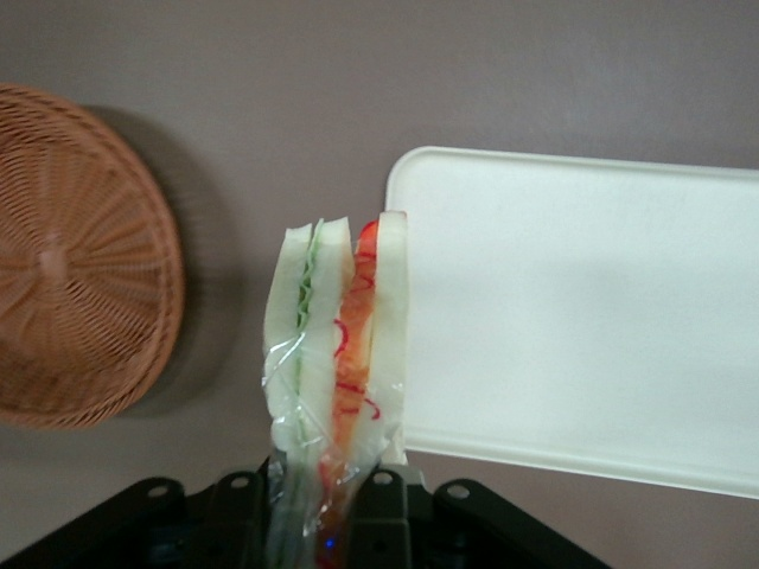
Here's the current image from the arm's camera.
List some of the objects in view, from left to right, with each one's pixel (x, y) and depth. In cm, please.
- brown wicker basket: [91, 287]; 41.9 cm
- white rectangular tray: [578, 315]; 38.2 cm

